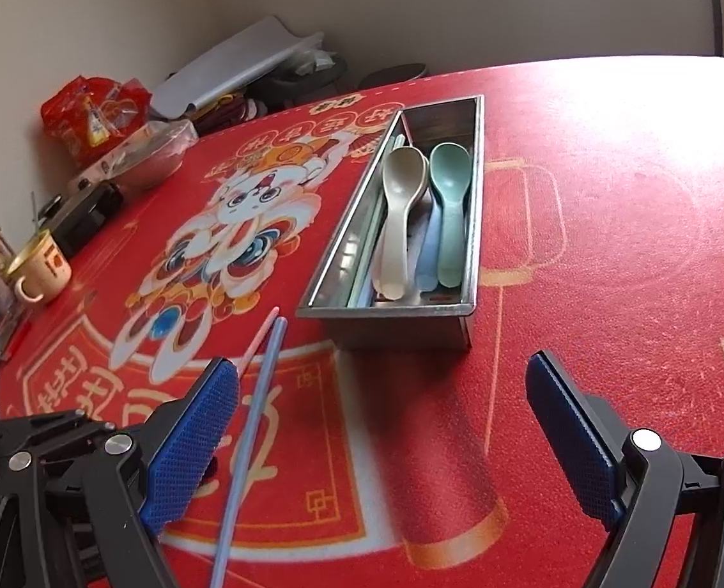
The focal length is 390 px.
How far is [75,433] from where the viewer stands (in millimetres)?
181

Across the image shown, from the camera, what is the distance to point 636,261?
202 mm

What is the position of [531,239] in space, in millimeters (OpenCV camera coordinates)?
(115, -35, 248)

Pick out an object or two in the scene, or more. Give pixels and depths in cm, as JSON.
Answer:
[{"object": "tray", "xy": [399, 329], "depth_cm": 20.6}, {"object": "mug", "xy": [42, 271], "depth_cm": 44.2}, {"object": "blue chopstick", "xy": [252, 422], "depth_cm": 21.9}, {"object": "black box", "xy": [85, 217], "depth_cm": 59.8}]

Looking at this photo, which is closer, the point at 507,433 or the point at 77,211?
the point at 507,433

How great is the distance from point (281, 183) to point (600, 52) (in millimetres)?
1176

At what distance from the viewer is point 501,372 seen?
0.19 m

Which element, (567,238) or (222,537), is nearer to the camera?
(222,537)

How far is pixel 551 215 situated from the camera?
258 millimetres

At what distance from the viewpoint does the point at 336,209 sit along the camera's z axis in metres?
0.36

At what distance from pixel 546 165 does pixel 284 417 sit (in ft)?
0.93

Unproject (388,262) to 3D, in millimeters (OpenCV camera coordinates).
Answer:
(17, -20, 250)

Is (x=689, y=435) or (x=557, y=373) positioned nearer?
(x=557, y=373)

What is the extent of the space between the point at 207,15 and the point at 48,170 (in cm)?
87.2

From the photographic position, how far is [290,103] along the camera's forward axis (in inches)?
44.56

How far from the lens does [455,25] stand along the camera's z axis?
3.372ft

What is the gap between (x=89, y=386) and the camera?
0.989ft

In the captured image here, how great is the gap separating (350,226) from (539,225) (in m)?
0.13
